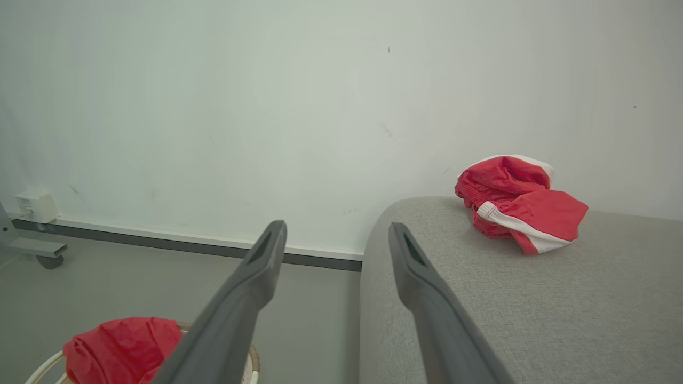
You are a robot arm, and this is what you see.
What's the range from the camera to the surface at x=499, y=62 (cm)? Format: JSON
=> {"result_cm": 51.7}
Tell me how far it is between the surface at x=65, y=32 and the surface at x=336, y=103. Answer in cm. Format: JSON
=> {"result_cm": 65.3}
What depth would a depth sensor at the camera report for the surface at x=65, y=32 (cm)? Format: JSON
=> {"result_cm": 55.6}
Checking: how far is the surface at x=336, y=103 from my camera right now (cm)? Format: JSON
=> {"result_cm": 58.7}
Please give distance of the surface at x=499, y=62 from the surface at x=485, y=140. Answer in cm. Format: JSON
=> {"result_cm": 15.9}
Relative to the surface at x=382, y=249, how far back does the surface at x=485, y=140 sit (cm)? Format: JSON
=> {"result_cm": 15.7}
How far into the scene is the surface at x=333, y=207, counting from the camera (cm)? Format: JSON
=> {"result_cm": 71.6}
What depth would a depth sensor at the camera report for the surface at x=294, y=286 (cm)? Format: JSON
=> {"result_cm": 74.6}
